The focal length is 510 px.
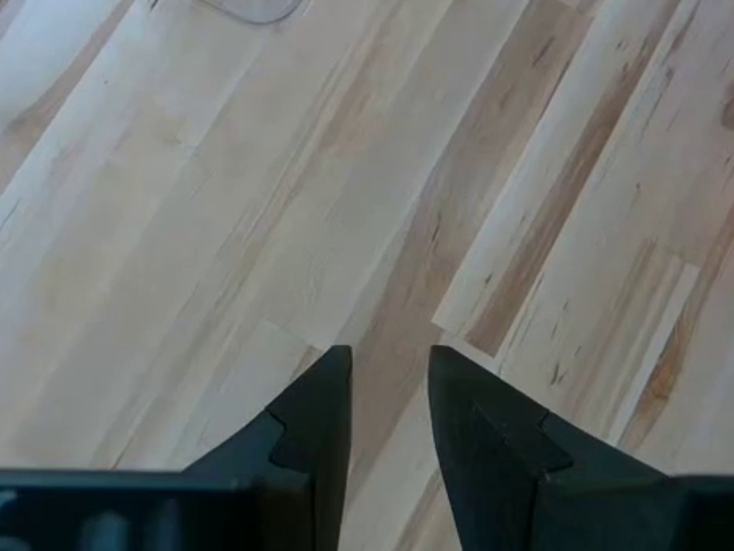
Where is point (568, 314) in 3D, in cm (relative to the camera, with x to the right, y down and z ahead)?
(12.3, 2.4, 31.5)

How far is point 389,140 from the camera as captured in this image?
1.063ft

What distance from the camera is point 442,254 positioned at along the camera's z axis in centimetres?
31.6

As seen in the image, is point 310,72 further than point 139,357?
Yes

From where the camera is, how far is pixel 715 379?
31.5 centimetres

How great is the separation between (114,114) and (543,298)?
290 mm

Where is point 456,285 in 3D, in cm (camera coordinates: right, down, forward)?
(5.4, 0.6, 31.4)

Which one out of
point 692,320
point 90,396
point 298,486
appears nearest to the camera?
point 298,486

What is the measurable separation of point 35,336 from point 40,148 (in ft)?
0.383

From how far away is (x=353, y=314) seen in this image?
308 mm

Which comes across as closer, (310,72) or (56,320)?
(56,320)

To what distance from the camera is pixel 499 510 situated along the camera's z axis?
0.236ft

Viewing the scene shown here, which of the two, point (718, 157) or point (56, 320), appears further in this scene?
point (718, 157)

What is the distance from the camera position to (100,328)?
0.978 feet

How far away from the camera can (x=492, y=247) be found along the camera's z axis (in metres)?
0.318

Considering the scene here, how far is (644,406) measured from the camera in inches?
12.20

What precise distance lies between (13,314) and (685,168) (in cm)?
42.6

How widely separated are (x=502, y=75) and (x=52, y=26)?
0.291 m

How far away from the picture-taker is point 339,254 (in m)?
0.312

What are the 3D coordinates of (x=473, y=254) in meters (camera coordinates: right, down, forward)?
(0.065, -0.013, 0.317)

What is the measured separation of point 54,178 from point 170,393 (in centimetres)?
15.1

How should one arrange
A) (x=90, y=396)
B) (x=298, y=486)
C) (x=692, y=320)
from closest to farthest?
(x=298, y=486), (x=90, y=396), (x=692, y=320)

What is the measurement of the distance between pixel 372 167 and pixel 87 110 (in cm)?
18.3
